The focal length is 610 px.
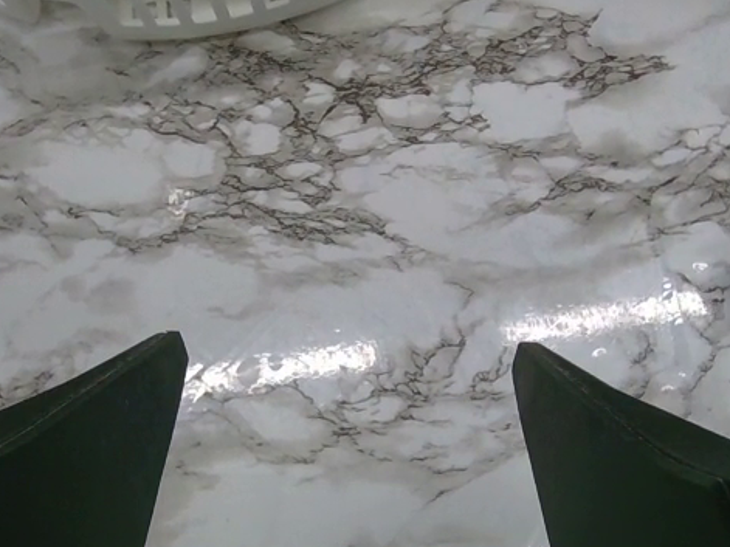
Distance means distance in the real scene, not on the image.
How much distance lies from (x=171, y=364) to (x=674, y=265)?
30.0 centimetres

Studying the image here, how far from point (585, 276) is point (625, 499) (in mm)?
274

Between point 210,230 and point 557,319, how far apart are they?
0.204 meters

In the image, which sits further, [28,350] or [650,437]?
[28,350]

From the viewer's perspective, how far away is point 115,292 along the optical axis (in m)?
0.346

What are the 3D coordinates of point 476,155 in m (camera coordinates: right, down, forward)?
(0.066, -0.070, 0.361)

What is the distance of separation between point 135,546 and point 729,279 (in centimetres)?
33.8

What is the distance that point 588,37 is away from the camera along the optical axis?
1.246ft

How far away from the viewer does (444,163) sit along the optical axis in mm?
361

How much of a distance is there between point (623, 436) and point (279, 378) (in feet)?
0.861

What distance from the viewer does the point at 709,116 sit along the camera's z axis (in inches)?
14.36

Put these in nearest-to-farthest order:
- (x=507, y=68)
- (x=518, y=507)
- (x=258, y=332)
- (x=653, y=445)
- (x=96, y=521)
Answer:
(x=653, y=445) < (x=96, y=521) < (x=518, y=507) < (x=258, y=332) < (x=507, y=68)

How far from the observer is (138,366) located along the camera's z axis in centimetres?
12.4

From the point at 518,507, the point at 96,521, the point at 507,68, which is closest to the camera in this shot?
the point at 96,521

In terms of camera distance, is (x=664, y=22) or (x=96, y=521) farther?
(x=664, y=22)

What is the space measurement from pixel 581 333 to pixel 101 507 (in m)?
0.283

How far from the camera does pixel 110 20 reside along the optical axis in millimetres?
353

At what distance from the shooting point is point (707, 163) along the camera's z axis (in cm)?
35.7

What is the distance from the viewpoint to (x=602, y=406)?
97 mm

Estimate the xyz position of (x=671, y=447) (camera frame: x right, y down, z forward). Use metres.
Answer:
(0.041, 0.023, 0.080)

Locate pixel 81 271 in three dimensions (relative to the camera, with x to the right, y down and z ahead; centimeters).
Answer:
(-16.4, -0.1, 34.9)

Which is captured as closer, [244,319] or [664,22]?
[244,319]

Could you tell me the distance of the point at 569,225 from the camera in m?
0.350
